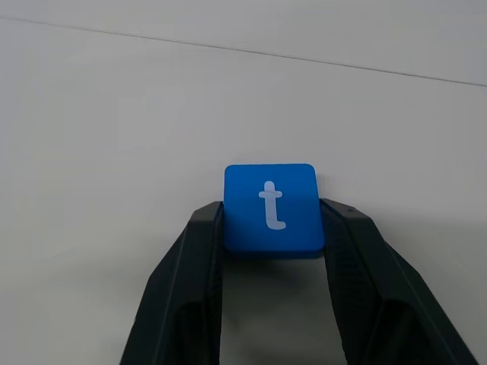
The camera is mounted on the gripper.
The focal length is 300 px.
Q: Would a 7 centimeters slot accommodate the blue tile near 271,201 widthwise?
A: Yes.
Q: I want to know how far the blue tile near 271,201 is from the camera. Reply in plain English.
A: From where the picture was taken, the blue tile near 271,201 is about 94 millimeters away.
